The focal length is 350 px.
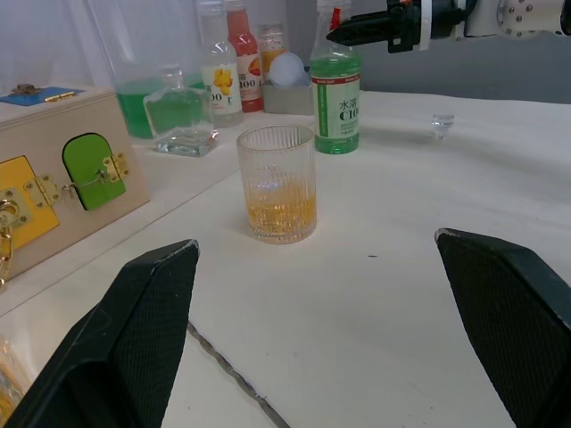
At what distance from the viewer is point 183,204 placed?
0.41 m

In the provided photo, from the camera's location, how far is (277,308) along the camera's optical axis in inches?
10.30

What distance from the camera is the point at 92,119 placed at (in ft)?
1.10

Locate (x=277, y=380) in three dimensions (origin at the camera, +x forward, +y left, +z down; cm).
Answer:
(21.1, 0.4, 10.1)

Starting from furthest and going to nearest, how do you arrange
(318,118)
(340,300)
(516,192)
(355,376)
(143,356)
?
1. (318,118)
2. (516,192)
3. (340,300)
4. (355,376)
5. (143,356)

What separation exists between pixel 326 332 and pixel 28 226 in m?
0.27

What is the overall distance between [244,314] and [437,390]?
134 millimetres

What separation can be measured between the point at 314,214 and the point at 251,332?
0.13 meters

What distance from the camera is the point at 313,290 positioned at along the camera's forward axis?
274mm

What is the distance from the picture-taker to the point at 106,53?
1.682ft

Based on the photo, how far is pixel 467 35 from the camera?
0.39m

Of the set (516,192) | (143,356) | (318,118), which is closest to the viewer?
(143,356)

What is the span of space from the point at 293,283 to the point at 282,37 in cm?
60.3

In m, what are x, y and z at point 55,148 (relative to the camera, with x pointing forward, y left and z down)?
(0.314, 0.205, -0.058)

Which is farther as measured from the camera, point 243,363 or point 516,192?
point 516,192

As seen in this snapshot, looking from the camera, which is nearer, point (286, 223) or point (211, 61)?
point (286, 223)

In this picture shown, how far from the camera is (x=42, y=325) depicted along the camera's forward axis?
26.7cm

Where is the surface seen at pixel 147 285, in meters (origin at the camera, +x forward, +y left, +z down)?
(0.069, 0.027, 0.014)

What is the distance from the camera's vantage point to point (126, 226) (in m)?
0.38

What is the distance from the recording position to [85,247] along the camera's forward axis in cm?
34.5

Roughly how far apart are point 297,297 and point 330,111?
0.28 meters

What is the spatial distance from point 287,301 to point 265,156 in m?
0.12
